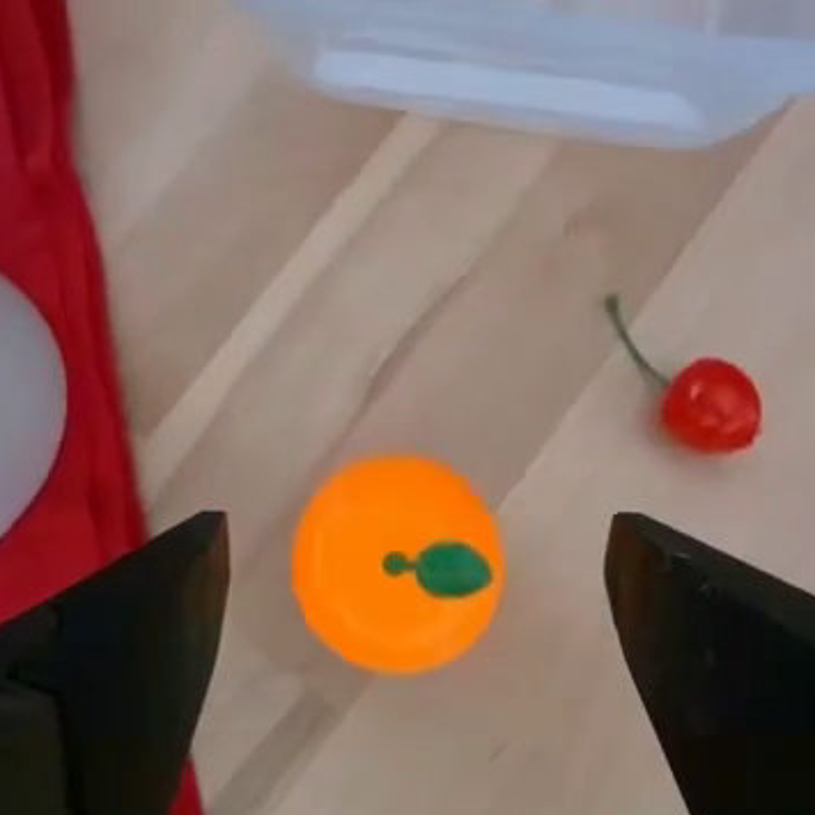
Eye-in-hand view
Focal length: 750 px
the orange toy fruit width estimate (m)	0.048
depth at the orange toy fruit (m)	0.165
